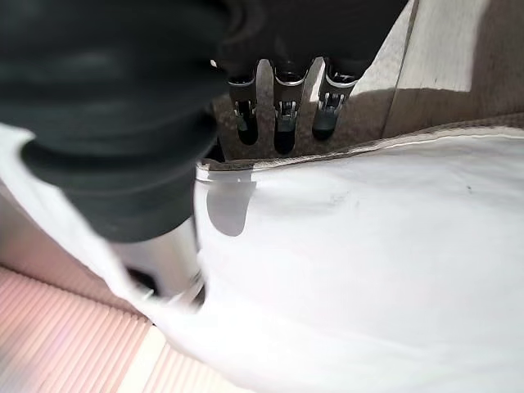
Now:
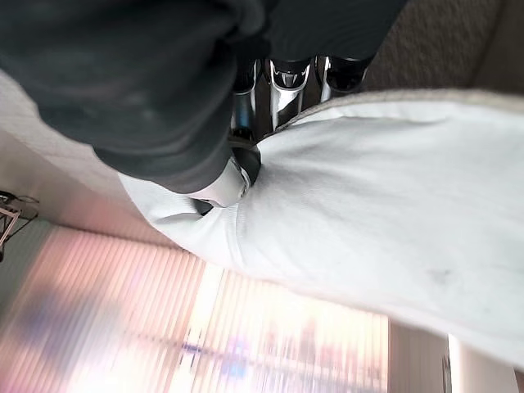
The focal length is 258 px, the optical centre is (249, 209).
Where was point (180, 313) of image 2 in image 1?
[103, 392]
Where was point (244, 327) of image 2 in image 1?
out of view
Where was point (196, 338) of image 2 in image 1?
out of view
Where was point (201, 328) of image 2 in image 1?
out of view
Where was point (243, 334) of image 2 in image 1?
out of view
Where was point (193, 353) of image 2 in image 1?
out of view
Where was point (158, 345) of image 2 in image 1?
out of view
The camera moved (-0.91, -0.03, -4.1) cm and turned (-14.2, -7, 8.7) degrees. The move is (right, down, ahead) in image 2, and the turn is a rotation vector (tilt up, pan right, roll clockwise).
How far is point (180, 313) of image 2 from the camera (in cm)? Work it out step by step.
In image 1: (103, 392)
Lens distortion: small
Corrected for the turn = (103, 392) rotated by (14.2, 7, -8.7) degrees = (177, 316)
Disparity in x = 177 - 180 = -3 px, too small to triangulate
Estimated depth ≈ 180.5 cm
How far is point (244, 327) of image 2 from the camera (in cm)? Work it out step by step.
In image 1: out of view, so can't triangulate
Estimated depth ≈ 176.6 cm
